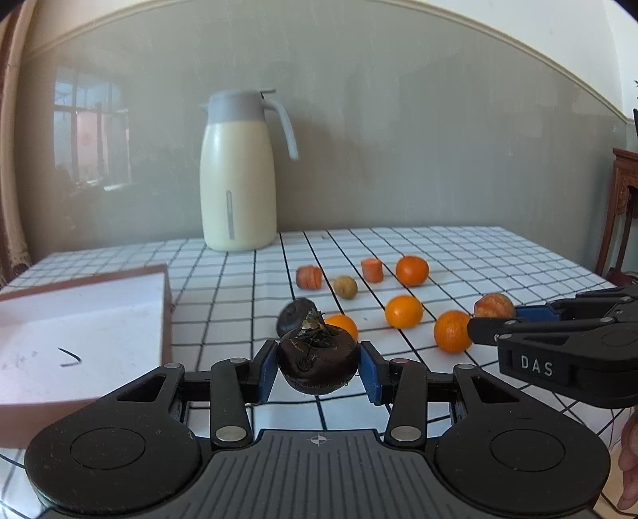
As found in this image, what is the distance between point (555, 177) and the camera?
69.0cm

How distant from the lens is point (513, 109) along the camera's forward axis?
1.942 ft

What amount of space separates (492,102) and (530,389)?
2.373ft

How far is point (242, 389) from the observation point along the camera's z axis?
0.317 ft

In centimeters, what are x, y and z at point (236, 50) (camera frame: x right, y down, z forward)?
(-16.8, -45.8, 46.0)

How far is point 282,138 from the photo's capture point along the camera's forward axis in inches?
21.49

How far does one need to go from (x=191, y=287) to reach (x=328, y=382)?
29.6 cm

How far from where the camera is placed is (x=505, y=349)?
0.12 metres

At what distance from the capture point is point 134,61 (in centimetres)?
41.7

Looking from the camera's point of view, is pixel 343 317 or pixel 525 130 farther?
pixel 525 130

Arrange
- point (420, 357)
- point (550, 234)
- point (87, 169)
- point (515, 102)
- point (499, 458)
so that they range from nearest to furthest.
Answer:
point (499, 458)
point (420, 357)
point (87, 169)
point (515, 102)
point (550, 234)

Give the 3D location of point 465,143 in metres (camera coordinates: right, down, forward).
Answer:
(0.356, -0.321, 0.612)

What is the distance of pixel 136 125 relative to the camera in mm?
478

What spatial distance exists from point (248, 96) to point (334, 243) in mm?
297

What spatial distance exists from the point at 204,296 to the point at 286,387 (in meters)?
0.19

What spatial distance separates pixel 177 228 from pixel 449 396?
0.61 metres

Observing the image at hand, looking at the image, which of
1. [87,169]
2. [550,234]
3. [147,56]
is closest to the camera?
[147,56]

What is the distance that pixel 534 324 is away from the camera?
0.388 feet

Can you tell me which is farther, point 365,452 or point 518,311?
point 518,311

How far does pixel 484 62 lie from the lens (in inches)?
20.99

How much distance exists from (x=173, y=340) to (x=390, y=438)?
25.8 cm

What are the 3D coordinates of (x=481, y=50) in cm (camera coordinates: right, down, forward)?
(42.1, -58.3, 51.9)

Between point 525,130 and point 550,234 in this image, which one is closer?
point 525,130
